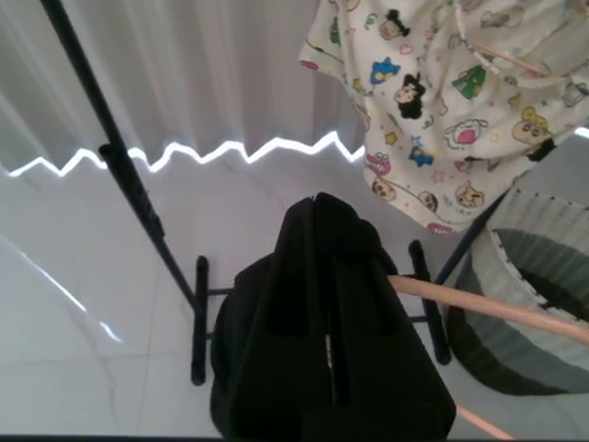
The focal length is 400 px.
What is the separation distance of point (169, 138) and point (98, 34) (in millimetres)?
461

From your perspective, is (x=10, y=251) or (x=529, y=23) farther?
(x=10, y=251)

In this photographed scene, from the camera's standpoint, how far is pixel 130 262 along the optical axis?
132.1 cm

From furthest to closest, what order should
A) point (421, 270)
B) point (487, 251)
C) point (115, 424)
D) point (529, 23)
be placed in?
point (421, 270) → point (115, 424) → point (487, 251) → point (529, 23)

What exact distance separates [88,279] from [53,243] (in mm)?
205

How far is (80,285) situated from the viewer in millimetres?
1267

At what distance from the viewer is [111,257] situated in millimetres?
1327

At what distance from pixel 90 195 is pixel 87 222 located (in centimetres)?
11.6

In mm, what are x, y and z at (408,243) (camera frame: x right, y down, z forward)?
(395, 80, 1393)

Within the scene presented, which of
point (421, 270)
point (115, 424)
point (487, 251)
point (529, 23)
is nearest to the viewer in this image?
point (529, 23)

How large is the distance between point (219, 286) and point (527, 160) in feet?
3.182

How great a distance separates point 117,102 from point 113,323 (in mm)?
735

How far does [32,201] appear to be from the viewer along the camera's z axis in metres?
1.426

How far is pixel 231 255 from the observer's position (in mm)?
1349

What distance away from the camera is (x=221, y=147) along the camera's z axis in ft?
5.164

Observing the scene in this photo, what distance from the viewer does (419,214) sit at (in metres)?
0.755

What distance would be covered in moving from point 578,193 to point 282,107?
116.5cm

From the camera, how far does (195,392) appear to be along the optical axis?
1107 millimetres

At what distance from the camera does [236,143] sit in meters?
1.573

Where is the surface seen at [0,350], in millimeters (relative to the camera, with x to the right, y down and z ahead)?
(-873, 386, 1145)

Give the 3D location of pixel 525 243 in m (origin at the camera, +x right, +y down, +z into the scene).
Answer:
(0.627, 0.062, 1.089)

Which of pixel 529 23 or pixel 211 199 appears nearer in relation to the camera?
pixel 529 23

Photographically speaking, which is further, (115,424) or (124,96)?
(124,96)
